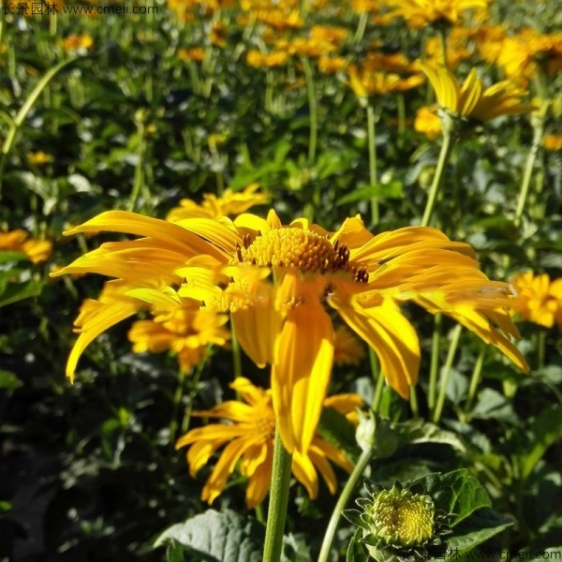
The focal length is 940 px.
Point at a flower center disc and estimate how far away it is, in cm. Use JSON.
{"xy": [295, 251], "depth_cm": 16.0}
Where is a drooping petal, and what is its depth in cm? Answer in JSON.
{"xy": [302, 374], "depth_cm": 13.3}
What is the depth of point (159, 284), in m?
0.149
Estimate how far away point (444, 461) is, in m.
0.208
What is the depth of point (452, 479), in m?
0.156
